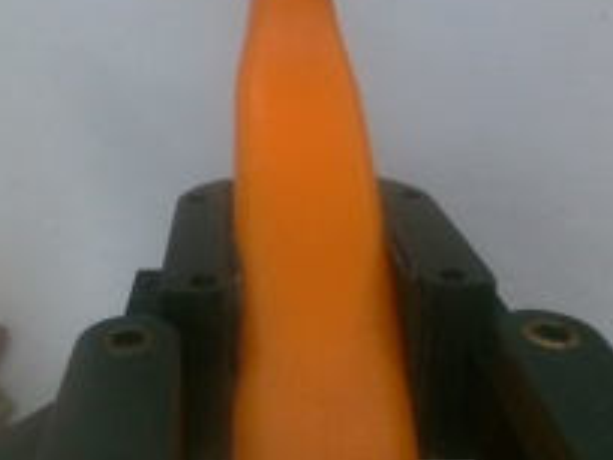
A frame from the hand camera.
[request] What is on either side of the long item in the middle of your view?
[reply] The dark gripper fingers
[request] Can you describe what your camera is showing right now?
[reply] A long, smooth orange object sits between my dark gripper fingers, in front of a plain pale background.
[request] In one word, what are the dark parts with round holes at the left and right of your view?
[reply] Gripper
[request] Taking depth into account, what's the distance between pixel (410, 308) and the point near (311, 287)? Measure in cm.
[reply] About 1.3 centimeters apart.
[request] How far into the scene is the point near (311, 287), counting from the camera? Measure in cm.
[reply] Its depth is about 8.5 centimeters.
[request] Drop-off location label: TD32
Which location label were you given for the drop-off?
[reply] TD32
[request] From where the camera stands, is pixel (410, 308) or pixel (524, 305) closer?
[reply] Pixel (410, 308), by the look of it.
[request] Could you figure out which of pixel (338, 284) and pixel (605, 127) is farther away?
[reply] I'd go with pixel (605, 127).
